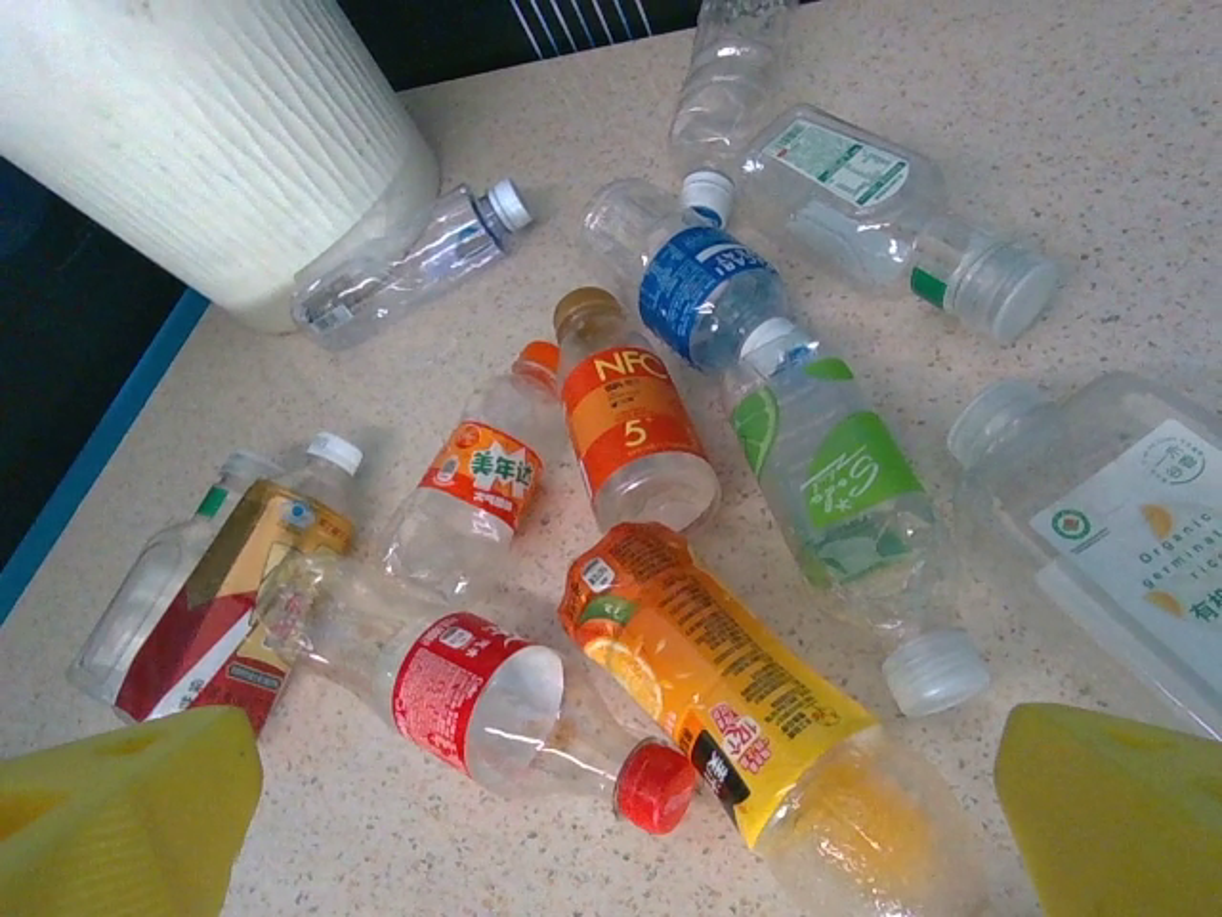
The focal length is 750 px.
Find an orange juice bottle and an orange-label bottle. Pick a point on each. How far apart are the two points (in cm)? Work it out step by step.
Orange juice bottle: at (854, 822), depth ≈ 22.9 cm
Orange-label bottle: at (625, 411), depth ≈ 33.9 cm
Gap across the image ≈ 15.1 cm
Depth gap = 33.9 - 22.9 = 11.0 cm
Distance = √(gap across the image² + depth gap²) = √(15.1² + 11.0²) = 18.7 cm
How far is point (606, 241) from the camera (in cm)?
40.5
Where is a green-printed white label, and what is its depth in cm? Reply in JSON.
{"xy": [854, 170], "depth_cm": 35.2}
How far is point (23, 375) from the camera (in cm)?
64.2
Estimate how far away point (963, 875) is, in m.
0.231
